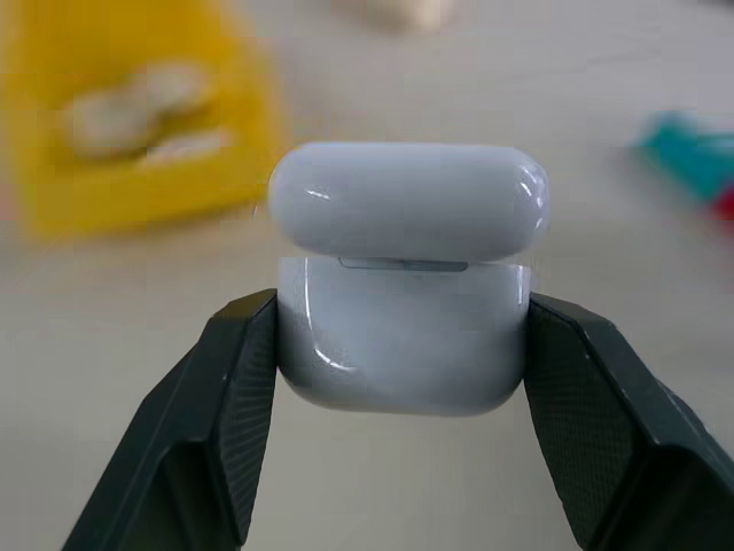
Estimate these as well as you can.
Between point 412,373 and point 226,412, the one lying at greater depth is point 412,373.
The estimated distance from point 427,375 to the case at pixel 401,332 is 0.9 cm.
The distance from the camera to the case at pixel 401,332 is 8.5 cm.
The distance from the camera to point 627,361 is 6.6 cm.
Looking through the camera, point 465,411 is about 8.4 cm away.
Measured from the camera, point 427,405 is 8.4 cm away.
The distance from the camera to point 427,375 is 8.3 cm.
